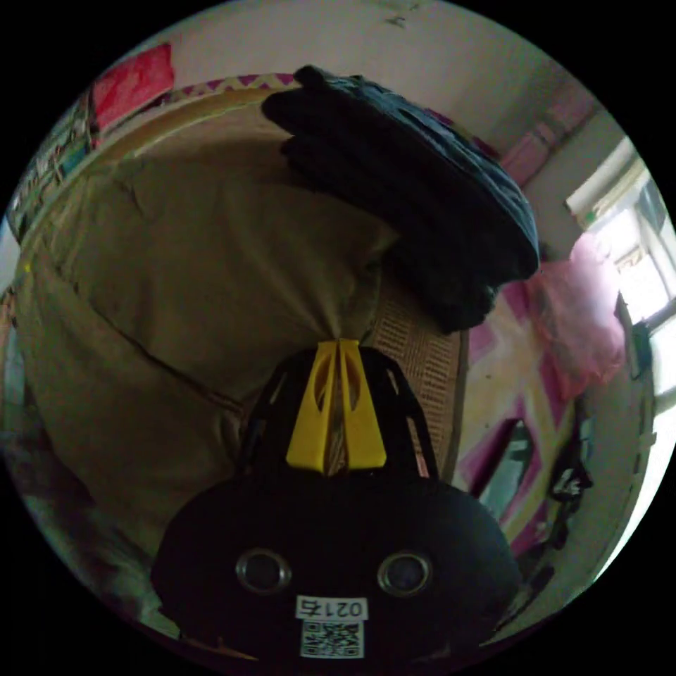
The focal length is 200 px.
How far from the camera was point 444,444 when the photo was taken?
208 millimetres

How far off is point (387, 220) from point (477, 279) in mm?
116

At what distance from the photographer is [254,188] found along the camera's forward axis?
0.755 ft

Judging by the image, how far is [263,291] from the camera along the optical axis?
0.193 meters

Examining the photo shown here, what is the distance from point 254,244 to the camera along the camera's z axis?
203mm

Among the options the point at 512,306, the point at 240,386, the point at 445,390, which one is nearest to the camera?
the point at 240,386

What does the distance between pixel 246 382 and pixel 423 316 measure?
227 millimetres

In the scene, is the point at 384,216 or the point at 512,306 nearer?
the point at 384,216

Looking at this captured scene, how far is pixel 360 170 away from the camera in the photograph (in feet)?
0.557

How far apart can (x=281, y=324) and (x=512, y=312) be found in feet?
1.533

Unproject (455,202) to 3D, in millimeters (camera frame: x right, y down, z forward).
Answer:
(109, -134, 142)

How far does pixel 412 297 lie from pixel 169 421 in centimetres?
31.8

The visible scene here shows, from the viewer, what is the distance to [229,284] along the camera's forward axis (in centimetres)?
18.6

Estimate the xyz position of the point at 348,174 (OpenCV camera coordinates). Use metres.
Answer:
(0.009, -0.195, 0.180)

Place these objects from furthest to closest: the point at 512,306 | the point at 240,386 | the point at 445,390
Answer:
the point at 512,306 → the point at 445,390 → the point at 240,386

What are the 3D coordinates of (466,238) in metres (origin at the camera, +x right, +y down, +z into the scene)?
(0.122, -0.102, 0.154)

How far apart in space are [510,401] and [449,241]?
0.976 feet

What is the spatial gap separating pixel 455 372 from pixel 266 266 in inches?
10.72

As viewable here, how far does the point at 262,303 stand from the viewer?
19.0 centimetres

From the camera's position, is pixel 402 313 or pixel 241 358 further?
pixel 402 313

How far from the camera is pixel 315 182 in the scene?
0.222 m

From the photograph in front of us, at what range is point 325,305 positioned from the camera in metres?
0.203

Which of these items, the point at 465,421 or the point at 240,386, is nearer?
the point at 240,386
